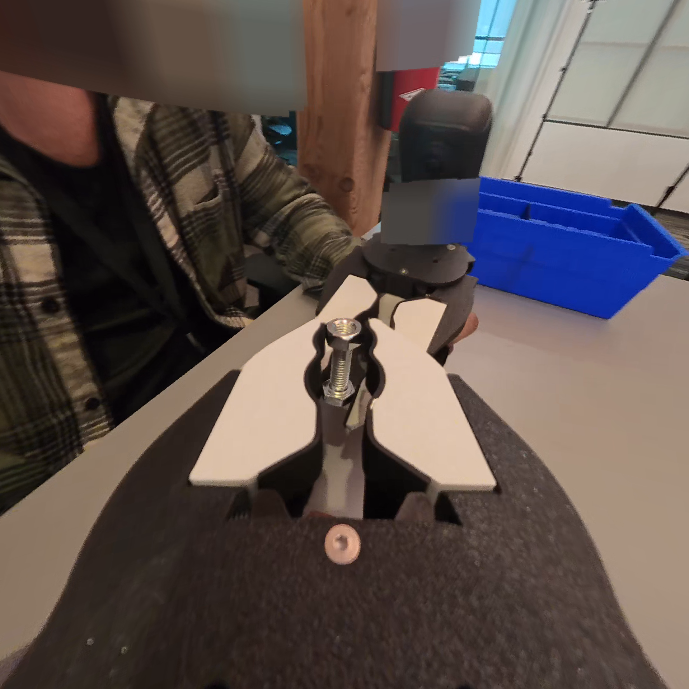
Give me the range from the camera to point [590, 106]. Use cm.

About 344.2 centimeters

Depth of point [311, 477] from the viewer in cm?

About 7.6 centimeters

How far apart are point [311, 477] and point [631, 394] in real space, point to point in cm?

About 37.4 centimeters

Estimate the distance that separates point [535, 192] and point [75, 491]. Use cm.

About 68.5 centimeters

i need the depth for point [535, 192]
Use cm.

About 49.1 centimeters

I need the actual distance from point [365, 245] to point [590, 106], not the on-screen one. Use cm.

About 515.9 centimeters

Does the gap between the lens and point [42, 298] exceed 12 centimeters?

Yes

hey which is further back, point [631, 394] or point [75, 491]

Point [631, 394]

